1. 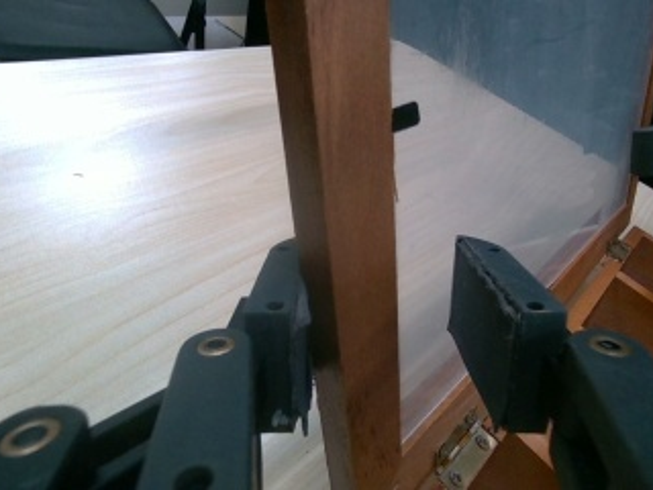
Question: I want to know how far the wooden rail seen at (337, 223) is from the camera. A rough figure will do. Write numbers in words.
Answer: Seven centimetres.

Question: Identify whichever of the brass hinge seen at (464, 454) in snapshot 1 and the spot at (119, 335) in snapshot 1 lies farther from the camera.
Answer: The spot at (119, 335) in snapshot 1.

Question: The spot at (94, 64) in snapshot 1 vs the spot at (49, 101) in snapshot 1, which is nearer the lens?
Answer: The spot at (49, 101) in snapshot 1.

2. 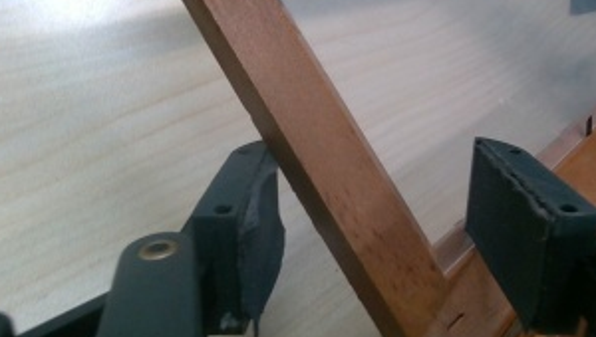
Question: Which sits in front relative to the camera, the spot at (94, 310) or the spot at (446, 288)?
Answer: The spot at (94, 310).

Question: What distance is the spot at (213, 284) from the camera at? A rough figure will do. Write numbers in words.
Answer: Seven centimetres.

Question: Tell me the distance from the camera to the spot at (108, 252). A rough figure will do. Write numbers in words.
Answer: Thirteen centimetres.

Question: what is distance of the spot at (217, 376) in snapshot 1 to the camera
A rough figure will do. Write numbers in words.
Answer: Six centimetres.

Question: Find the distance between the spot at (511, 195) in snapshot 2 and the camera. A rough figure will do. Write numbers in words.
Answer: Eight centimetres.

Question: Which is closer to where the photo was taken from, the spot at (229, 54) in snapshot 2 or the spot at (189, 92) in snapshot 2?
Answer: The spot at (229, 54) in snapshot 2.

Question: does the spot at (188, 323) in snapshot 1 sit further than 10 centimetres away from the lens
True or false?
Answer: True.

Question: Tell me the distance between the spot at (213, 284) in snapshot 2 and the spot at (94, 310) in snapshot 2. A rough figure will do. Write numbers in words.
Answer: Two centimetres.

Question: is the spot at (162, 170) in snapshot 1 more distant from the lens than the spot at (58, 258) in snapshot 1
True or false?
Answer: True.

